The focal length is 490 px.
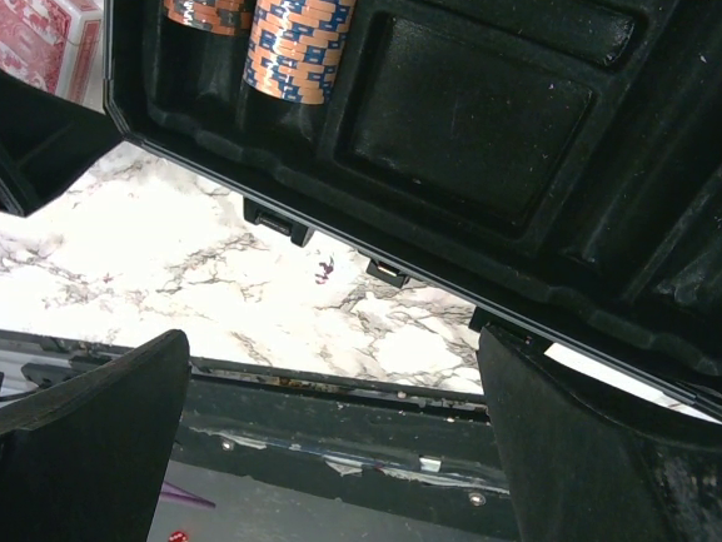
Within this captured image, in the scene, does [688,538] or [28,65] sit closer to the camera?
[688,538]

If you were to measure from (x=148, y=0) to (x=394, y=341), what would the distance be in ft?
0.767

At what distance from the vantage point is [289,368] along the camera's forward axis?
1.266 ft

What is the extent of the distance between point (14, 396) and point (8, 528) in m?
0.699

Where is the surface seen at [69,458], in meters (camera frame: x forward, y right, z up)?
(0.084, -0.051, -0.033)

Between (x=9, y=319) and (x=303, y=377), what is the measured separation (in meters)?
0.374

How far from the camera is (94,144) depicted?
0.896 feet

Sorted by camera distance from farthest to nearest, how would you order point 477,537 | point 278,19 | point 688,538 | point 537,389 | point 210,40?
point 477,537
point 210,40
point 278,19
point 537,389
point 688,538

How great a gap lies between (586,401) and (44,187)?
0.268 m

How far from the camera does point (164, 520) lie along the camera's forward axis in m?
0.635

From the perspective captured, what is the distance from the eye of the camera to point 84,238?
0.403 m

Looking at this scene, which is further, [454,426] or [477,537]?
[477,537]

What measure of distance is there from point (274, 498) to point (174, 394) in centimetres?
41.1

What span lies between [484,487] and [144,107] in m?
0.337

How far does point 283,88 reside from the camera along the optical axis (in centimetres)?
20.3

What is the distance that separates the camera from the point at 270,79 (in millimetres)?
202

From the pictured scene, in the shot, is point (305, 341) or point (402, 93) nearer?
point (402, 93)

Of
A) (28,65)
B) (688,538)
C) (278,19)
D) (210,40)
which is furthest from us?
(28,65)

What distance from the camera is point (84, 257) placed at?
0.417 meters

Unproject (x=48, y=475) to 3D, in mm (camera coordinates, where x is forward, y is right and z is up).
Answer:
(78, -51, -33)

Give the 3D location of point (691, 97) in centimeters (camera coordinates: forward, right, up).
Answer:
(18.6, 12.5, 6.6)

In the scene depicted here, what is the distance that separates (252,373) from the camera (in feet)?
1.333

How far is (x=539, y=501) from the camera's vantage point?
0.331 feet
